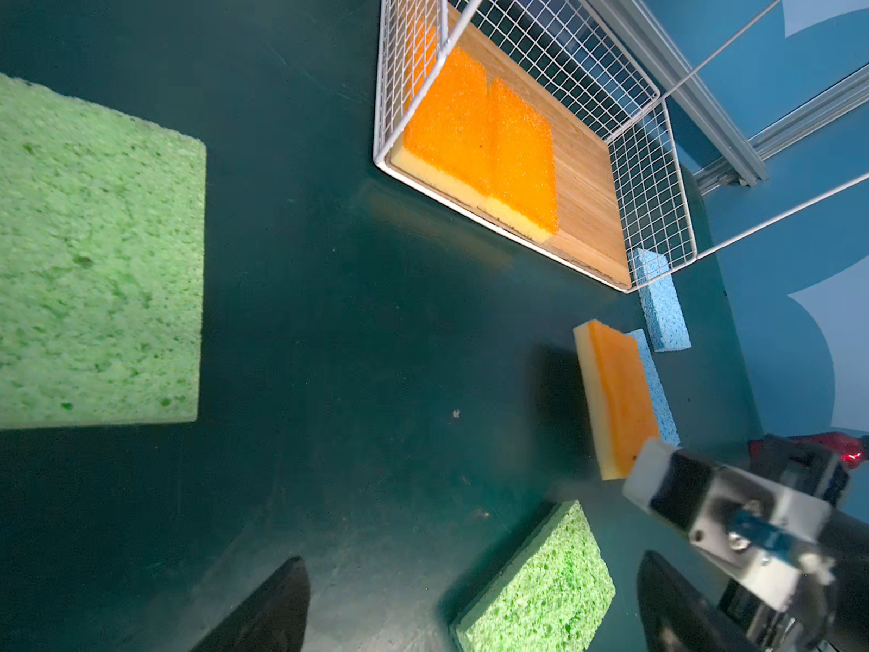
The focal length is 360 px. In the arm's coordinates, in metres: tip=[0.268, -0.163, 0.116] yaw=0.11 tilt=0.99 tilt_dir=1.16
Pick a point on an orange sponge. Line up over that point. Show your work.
Orange sponge: pixel (623, 419)
Where the gripper would land: (334, 539)
Offset right in the image: about 0.193 m
Offset up in the image: about 0.067 m
Image right, in the arm's axes = (cos(yaw), sin(yaw)) = (cos(0.11), sin(0.11)) = (0.994, 0.110)
Image up, in the arm's axes = (-sin(yaw), cos(yaw)) = (-0.110, 0.994)
Move = offset right * image right + offset up * image up = 0.193 * (0.994, 0.110) + 0.067 * (-0.110, 0.994) = (0.184, 0.088) m
Target = tip + move = (0.268, -0.163) + (0.184, 0.088) = (0.452, -0.075) m
Length of the move = sqrt(0.184^2 + 0.088^2) = 0.204 m
Lined up to begin with (within 0.02 m)? 0.204 >= 0.02, so no
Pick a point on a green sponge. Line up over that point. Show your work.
Green sponge: pixel (80, 184)
Where the gripper would land: (334, 539)
Offset right in the image: about -0.112 m
Offset up in the image: about 0.117 m
Image right, in the arm's axes = (cos(yaw), sin(yaw)) = (cos(0.11), sin(0.11)) = (0.994, 0.110)
Image up, in the arm's axes = (-sin(yaw), cos(yaw)) = (-0.110, 0.994)
Move = offset right * image right + offset up * image up = -0.112 * (0.994, 0.110) + 0.117 * (-0.110, 0.994) = (-0.124, 0.104) m
Target = tip + move = (0.268, -0.163) + (-0.124, 0.104) = (0.144, -0.059) m
Length of the move = sqrt((-0.124)^2 + 0.104^2) = 0.162 m
Lined up to begin with (within 0.02 m)? 0.162 >= 0.02, so no
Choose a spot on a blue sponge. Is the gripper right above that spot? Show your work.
Blue sponge: pixel (671, 428)
Where the gripper would land: (334, 539)
Offset right in the image: about 0.323 m
Offset up in the image: about 0.077 m
Image right, in the arm's axes = (cos(yaw), sin(yaw)) = (cos(0.11), sin(0.11)) = (0.994, 0.110)
Image up, in the arm's axes = (-sin(yaw), cos(yaw)) = (-0.110, 0.994)
Move = offset right * image right + offset up * image up = 0.323 * (0.994, 0.110) + 0.077 * (-0.110, 0.994) = (0.313, 0.112) m
Target = tip + move = (0.268, -0.163) + (0.313, 0.112) = (0.581, -0.051) m
Length of the move = sqrt(0.313^2 + 0.112^2) = 0.332 m
Lined up (within 0.02 m)? 0.332 >= 0.02, so no
